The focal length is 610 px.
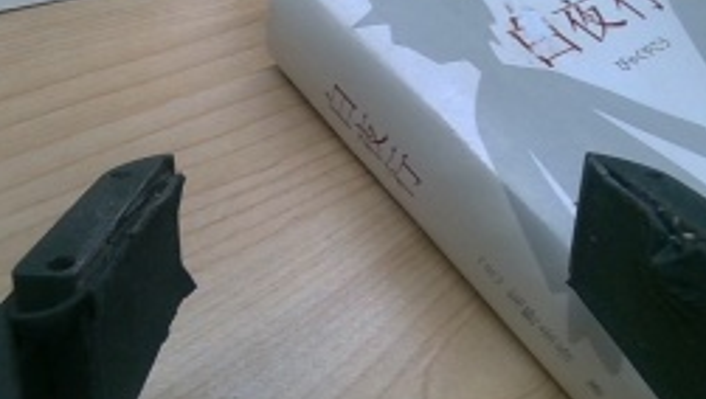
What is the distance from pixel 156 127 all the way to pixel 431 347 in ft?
0.324

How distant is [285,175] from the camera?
17.8cm

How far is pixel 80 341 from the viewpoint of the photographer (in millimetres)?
66

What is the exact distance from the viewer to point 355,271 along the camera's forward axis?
165 millimetres

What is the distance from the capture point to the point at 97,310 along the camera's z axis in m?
0.067

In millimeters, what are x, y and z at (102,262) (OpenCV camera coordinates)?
(-30, 8, 71)

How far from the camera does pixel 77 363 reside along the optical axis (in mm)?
67

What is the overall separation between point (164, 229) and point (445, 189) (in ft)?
0.273

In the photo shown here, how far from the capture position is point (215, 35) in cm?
20.3

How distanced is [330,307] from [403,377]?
0.025m

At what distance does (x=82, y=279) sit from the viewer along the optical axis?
2.66 inches

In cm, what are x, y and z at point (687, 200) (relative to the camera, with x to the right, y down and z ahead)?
(4.3, 0.0, 8.2)

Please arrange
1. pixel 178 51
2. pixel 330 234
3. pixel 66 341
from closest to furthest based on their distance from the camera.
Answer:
pixel 66 341 < pixel 330 234 < pixel 178 51

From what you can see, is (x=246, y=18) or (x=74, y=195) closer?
(x=74, y=195)

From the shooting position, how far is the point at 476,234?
5.95 inches

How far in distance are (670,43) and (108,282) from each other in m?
0.176

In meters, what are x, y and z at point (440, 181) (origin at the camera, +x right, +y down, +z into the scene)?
(0.021, -0.005, 0.153)

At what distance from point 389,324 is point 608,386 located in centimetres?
5.1

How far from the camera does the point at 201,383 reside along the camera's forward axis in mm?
140

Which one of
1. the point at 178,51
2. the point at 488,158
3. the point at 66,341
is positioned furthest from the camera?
the point at 178,51

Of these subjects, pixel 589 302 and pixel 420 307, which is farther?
pixel 420 307

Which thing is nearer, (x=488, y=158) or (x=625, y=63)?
(x=488, y=158)

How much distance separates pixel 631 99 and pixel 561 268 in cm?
5.7
